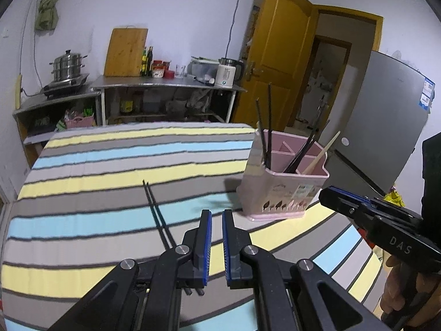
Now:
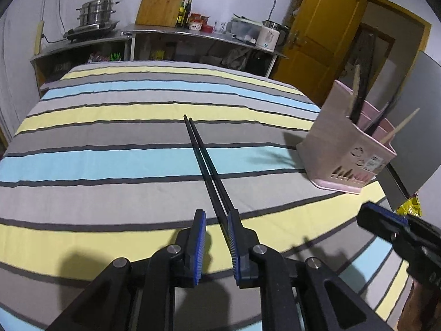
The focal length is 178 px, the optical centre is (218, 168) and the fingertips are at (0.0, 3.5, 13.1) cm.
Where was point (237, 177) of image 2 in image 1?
[182, 224]
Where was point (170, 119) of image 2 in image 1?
[132, 185]
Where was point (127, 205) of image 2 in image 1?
[109, 250]
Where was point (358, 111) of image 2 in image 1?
[268, 158]
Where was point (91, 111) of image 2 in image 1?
[75, 182]
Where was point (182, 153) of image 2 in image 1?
[142, 211]
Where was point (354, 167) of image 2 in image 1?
[283, 199]
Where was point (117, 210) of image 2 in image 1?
[104, 254]
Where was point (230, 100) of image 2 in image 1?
[180, 158]
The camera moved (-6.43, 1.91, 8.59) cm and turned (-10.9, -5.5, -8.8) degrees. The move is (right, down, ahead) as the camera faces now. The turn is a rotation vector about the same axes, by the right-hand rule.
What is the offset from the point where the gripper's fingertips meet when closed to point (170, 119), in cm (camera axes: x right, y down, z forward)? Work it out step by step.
Same point in image 1: (132, 185)
Lens distortion: too large to triangulate
Estimated depth ≈ 24.8 cm
Right of the camera ≈ -7.1 cm
Down from the camera ≈ -7.2 cm
From the fingertips = (right, down, depth) - fingertips = (-7.1, -7.2, 24.8) - (0.0, 3.5, 13.1) = (-7.1, -10.7, 11.7) cm
Between the fingers? no
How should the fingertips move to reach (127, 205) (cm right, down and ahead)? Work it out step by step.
Same point in image 1: (109, 250)
Lens distortion: too large to triangulate
Estimated depth ≈ 15.1 cm
Right of the camera ≈ -8.7 cm
Down from the camera ≈ 3.5 cm
From the fingertips = (right, down, depth) - fingertips = (-8.7, 3.5, 15.1) - (0.0, 3.5, 13.1) = (-8.7, 0.0, 2.0) cm
Between the fingers? no
